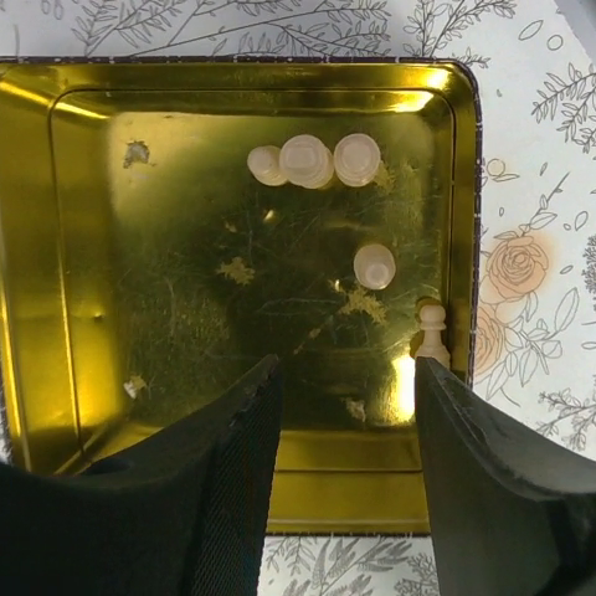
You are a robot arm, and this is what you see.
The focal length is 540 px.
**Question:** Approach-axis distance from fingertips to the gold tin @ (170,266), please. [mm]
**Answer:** Approximately 80 millimetres.

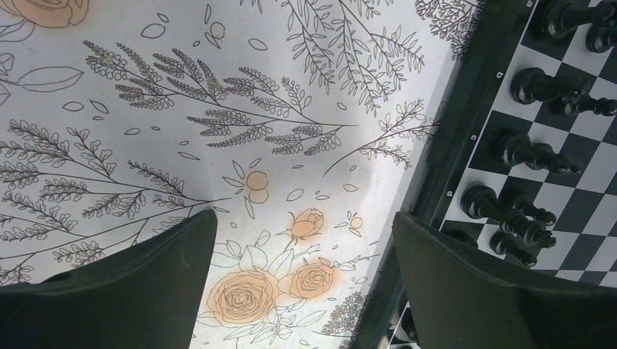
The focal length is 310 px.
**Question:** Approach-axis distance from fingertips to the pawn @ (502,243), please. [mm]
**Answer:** Approximately 12 millimetres.

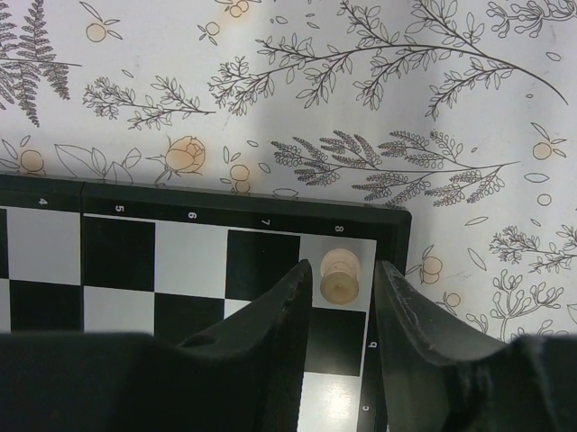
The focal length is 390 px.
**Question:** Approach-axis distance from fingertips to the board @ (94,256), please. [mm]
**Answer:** Approximately 15 millimetres.

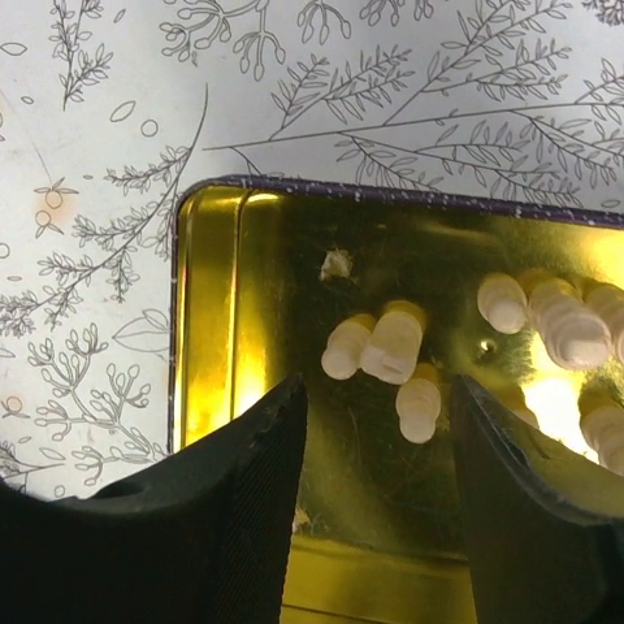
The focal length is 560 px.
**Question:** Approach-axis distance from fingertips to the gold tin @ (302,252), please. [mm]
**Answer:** Approximately 63 millimetres.

